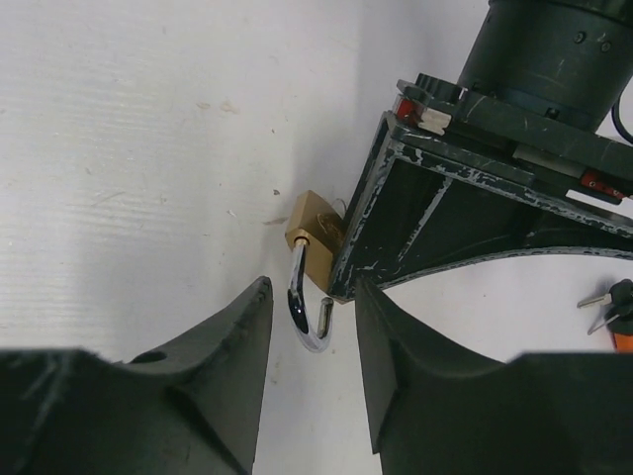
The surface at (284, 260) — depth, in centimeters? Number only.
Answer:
22.2
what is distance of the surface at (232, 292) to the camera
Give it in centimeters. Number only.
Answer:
20.9
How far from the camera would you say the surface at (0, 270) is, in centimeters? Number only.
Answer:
16.5
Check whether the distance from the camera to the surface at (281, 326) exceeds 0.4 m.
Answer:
no
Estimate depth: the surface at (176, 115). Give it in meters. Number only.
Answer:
0.199
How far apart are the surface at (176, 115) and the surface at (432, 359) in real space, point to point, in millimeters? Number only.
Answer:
181
